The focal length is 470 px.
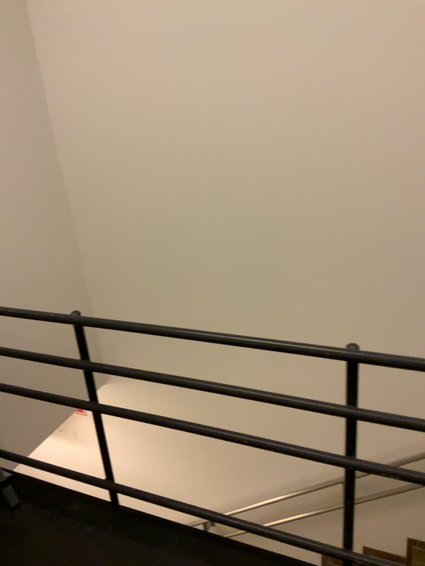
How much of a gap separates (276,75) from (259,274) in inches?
41.0

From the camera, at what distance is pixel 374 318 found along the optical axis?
8.13 ft

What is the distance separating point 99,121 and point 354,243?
5.22 ft

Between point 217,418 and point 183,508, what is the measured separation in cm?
122

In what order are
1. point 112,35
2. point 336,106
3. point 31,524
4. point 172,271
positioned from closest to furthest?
point 31,524 < point 336,106 < point 112,35 < point 172,271

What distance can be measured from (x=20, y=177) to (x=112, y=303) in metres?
1.02

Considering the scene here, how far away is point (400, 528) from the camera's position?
9.42ft

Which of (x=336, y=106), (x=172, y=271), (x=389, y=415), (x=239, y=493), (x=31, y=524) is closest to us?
(x=389, y=415)

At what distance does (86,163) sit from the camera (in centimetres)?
286

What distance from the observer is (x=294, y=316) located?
2.66 metres

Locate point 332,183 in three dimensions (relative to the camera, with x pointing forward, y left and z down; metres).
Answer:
(2.31, -0.59, -0.46)

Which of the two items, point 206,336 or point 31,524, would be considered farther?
point 31,524

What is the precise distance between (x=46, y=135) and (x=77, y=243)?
70 cm

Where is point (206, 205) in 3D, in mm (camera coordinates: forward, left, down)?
(2641, 32, -402)

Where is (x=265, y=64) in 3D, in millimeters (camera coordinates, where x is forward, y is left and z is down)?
(2225, -257, -1012)

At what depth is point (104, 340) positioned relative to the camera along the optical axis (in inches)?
113

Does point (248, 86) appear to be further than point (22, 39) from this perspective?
No

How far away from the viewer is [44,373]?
2850 millimetres

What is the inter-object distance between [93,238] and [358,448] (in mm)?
2093

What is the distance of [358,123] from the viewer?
215cm

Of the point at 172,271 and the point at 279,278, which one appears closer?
the point at 279,278

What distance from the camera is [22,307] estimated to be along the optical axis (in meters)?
2.70

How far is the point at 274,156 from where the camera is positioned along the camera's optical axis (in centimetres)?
238
